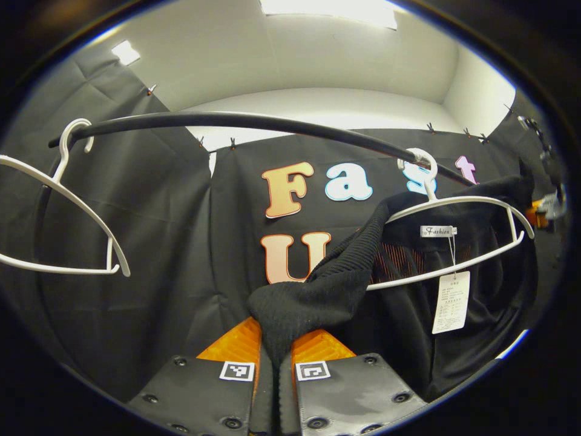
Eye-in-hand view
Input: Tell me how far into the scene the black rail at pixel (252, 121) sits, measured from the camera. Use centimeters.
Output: 16.9 cm
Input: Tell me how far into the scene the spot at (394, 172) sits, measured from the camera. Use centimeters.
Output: 86.2 cm
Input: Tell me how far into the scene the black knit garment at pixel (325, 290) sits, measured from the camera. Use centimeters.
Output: 12.9 cm
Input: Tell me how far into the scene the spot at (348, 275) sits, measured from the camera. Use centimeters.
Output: 13.3 cm
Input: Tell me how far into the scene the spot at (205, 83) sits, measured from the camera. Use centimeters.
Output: 141.0 cm
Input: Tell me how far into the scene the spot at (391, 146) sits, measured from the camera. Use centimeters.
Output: 21.8 cm
